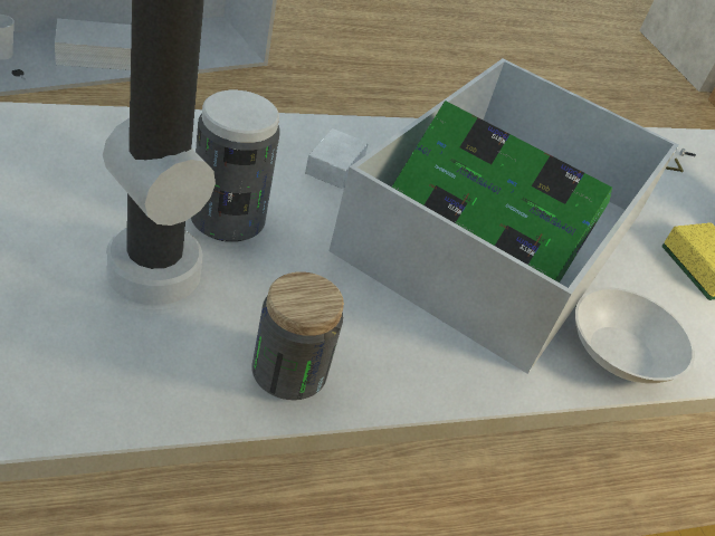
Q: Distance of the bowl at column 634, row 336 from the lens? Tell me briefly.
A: It's roughly 905 mm from the lens.
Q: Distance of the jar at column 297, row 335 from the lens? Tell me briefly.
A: It's roughly 685 mm from the lens.
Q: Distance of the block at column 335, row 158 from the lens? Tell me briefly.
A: It's roughly 996 mm from the lens.
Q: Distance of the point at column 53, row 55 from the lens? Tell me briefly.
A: It's roughly 2251 mm from the lens.
